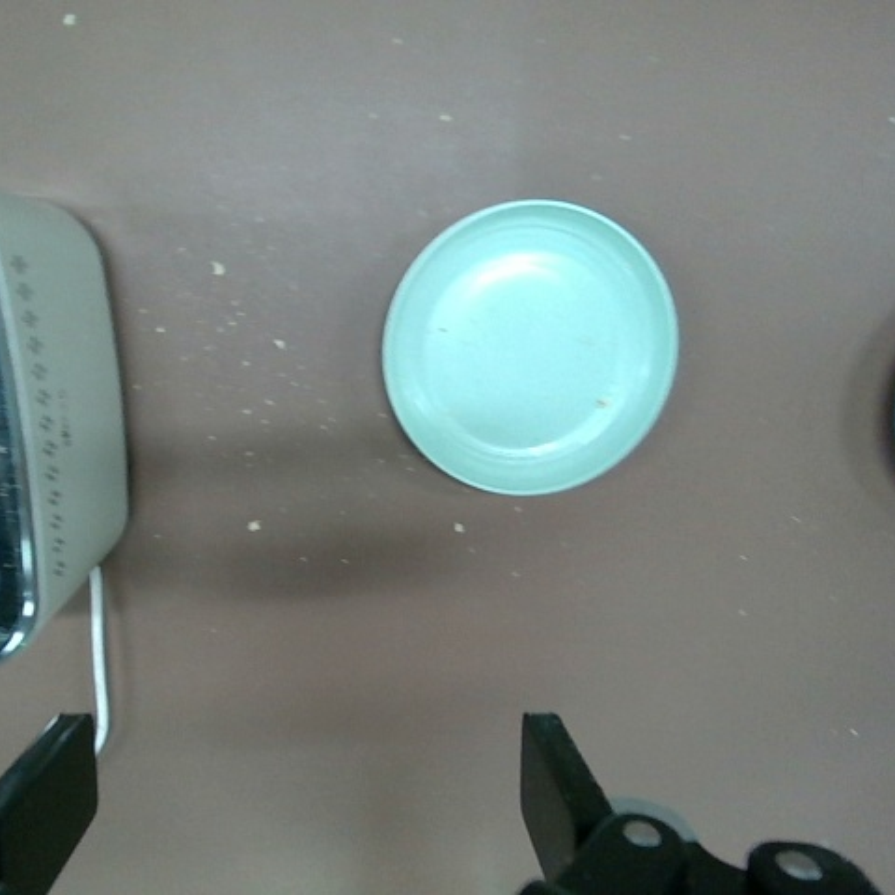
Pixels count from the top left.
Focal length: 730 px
If the arm reached for the image centre instead of the toaster, which way would it be off from the toaster, right or left?
right
Where, right or left, would the toaster be in a top-bottom flipped copy of the picture?
left
